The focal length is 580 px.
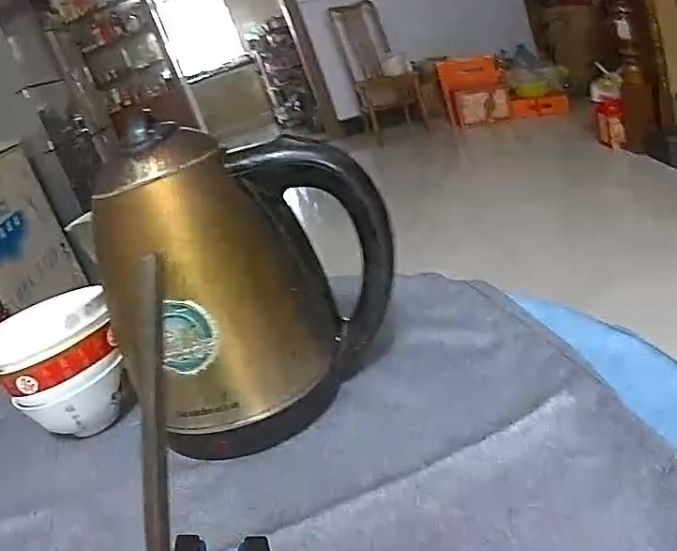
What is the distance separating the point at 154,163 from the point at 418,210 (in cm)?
223.7

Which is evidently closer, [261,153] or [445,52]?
[261,153]

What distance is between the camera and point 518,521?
27.2cm

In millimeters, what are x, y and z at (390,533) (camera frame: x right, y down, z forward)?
(32, 134, 285)

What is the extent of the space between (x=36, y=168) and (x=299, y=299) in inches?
99.31

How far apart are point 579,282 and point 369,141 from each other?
2585 mm

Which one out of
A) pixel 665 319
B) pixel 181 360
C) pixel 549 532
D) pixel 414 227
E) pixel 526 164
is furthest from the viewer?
pixel 526 164

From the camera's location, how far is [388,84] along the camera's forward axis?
4.073m

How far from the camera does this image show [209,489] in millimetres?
347

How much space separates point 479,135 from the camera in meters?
3.509

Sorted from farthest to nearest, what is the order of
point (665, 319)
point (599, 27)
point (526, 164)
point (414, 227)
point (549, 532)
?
point (599, 27), point (526, 164), point (414, 227), point (665, 319), point (549, 532)

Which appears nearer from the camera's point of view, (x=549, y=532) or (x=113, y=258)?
(x=549, y=532)

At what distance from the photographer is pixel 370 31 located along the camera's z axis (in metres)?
4.045

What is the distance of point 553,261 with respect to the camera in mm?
1818

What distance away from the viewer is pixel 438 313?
48.4 centimetres

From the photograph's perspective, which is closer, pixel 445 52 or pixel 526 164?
pixel 526 164

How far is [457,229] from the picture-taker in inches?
87.72

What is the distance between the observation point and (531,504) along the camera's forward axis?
28.0 cm

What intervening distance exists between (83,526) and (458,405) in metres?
0.267

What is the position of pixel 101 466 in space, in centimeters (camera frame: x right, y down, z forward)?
(-17.8, 14.3, 39.3)

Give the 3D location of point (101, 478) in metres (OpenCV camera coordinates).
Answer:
(-0.174, 0.148, 0.381)

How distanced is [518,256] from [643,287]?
0.465 m

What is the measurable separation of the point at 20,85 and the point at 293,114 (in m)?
2.563
